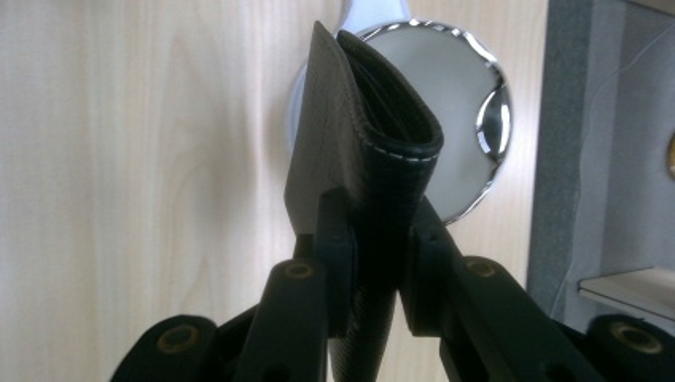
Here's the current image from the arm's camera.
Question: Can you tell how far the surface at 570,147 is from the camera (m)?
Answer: Approximately 1.424 m.

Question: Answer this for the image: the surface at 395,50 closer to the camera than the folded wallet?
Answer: No.

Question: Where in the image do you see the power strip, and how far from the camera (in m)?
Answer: I don't see any power strip in this image.

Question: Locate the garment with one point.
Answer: I can't find the garment in this picture.

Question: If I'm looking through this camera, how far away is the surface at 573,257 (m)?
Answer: Approximately 1.510 m.

